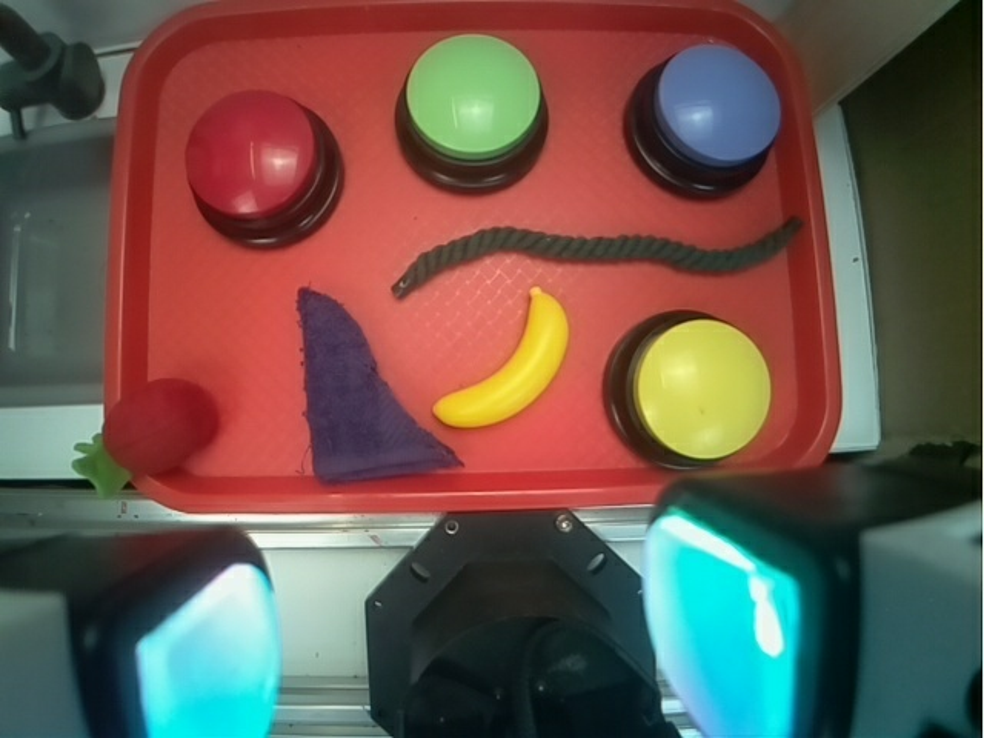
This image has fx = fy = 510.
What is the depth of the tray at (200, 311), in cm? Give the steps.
Physical span ≈ 40.4 cm
Edges: (111, 255), (827, 255)
Span in pixels = 827 - 111 = 716 px
Depth = focal length × physical span / span in pixels = 510 × 40.4 / 716 = 28.8 cm
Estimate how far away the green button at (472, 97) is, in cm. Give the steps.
Physical span ≈ 6.9 cm
Edges: (408, 97), (540, 97)
Span in pixels = 540 - 408 = 132 px
Depth = focal length × physical span / span in pixels = 510 × 6.9 / 132 = 26.7 cm
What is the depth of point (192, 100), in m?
0.29
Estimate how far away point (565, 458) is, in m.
0.28
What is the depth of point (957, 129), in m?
0.23
